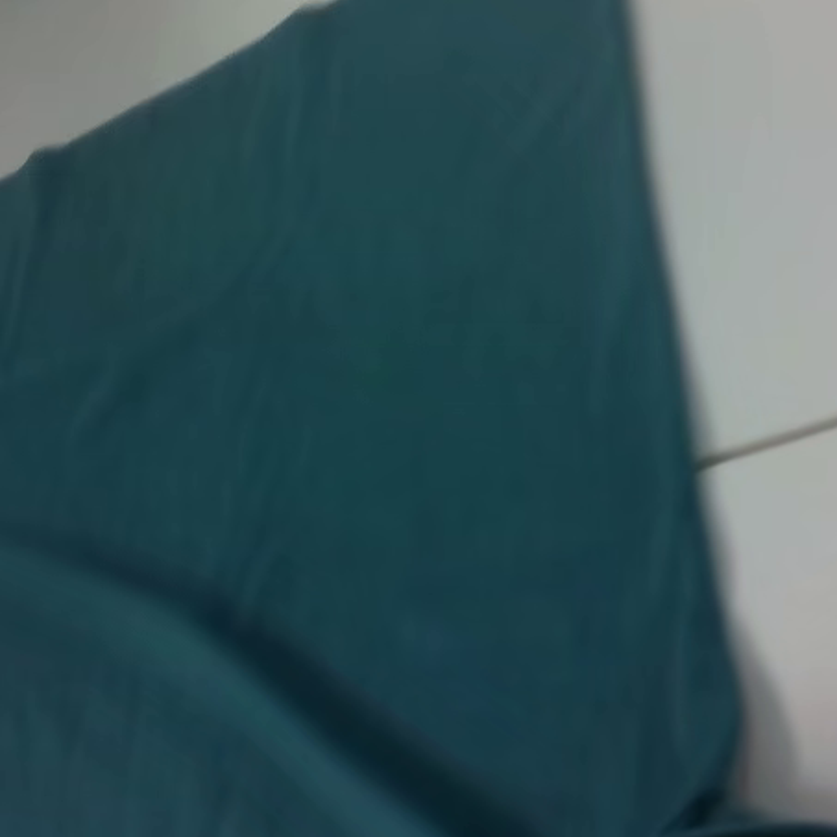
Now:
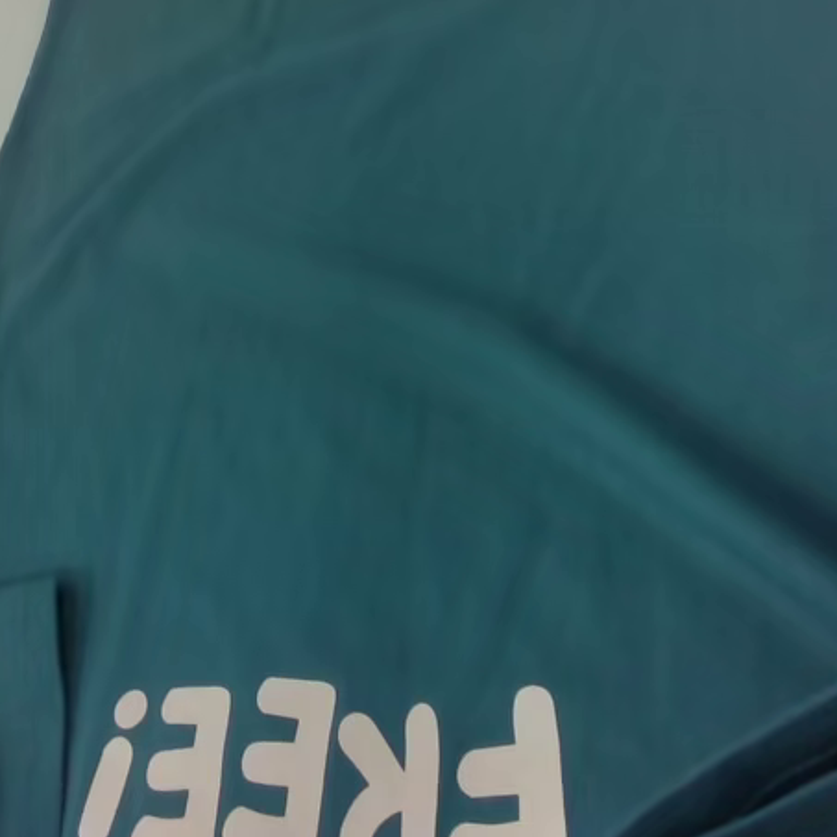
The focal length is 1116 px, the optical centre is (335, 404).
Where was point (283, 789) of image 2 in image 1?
out of view
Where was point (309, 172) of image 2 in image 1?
[45, 469]
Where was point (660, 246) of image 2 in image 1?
[310, 532]
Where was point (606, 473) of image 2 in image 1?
[270, 744]
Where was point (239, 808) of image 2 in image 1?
out of view
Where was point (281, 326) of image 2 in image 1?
[20, 617]
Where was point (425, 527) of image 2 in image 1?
[134, 806]
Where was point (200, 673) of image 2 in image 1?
out of view
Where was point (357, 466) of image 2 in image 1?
[80, 751]
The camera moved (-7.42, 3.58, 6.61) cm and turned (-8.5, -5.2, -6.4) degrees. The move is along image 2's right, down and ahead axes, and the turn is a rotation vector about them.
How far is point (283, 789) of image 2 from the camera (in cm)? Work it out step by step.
Match in image 1: out of view, so can't triangulate
Estimated depth ~ 34.0 cm
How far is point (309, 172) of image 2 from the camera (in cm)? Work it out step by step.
Match in image 1: (45, 469)
Lens distortion: small
With the camera's turn undone = (45, 469) rotated by (8.5, 5.2, 6.4) degrees = (154, 277)
Disparity in x = 154 - 309 = -155 px
Pixels from centre = 154 - 335 = -181 px
Depth = (focal length * move right - pixels from centre * move ahead) / disparity = (1116 * (-7.42) - (-181) * 6.61) / (-155) = (-8280.72 - (-1196.41)) / (-155) = -7084.31 / (-155) = 45.7 cm
